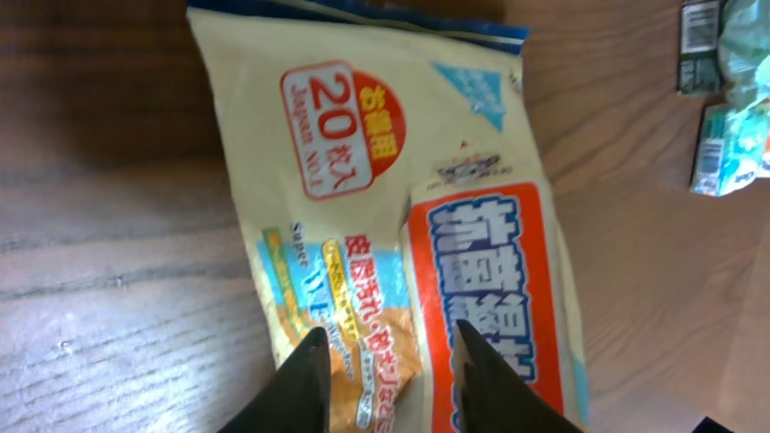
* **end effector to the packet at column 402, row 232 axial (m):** 0.037
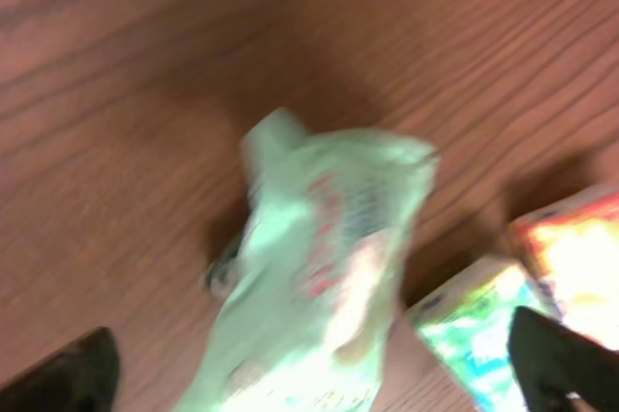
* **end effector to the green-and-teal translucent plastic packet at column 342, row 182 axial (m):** 0.065
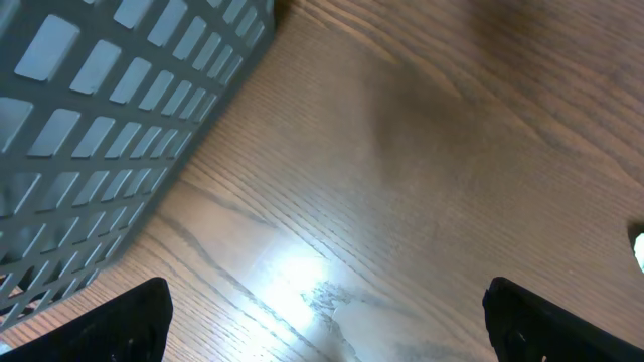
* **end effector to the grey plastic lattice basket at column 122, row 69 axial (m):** 0.097
